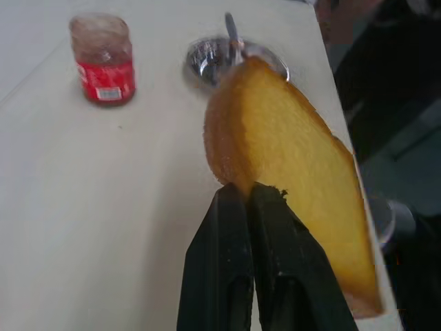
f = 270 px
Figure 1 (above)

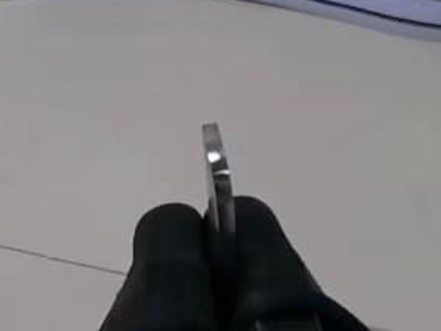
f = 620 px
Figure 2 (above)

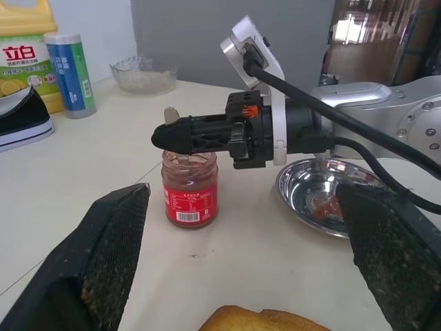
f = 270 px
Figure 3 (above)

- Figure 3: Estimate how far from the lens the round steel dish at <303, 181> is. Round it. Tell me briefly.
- About 13 inches.
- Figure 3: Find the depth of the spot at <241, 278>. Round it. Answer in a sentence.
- It's roughly 9 inches from the lens.
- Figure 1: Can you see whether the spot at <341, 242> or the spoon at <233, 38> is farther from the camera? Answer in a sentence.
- The spoon at <233, 38> is farther.
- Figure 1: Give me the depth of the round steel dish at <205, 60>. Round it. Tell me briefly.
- 15 inches.
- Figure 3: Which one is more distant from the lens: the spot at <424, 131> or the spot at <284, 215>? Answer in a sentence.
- The spot at <284, 215> is further away.
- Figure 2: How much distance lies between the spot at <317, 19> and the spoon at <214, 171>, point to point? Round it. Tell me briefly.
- Best guess: 13 inches.
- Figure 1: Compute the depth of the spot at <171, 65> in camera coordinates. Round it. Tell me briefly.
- Approximately 15 inches.
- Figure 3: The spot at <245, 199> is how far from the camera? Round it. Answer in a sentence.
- It's 13 inches away.
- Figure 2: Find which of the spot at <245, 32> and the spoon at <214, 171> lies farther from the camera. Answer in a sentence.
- The spot at <245, 32> is more distant.
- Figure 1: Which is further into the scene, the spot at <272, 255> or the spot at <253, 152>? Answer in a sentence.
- The spot at <253, 152> lies farther out.
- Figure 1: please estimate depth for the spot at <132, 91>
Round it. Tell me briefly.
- Looks like 12 inches.
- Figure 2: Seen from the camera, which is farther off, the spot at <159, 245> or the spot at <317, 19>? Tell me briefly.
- The spot at <317, 19>.
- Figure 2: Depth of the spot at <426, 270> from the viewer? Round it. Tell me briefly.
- Roughly 9 inches from the viewpoint.
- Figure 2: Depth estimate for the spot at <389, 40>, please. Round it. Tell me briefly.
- Somewhere near 15 inches.
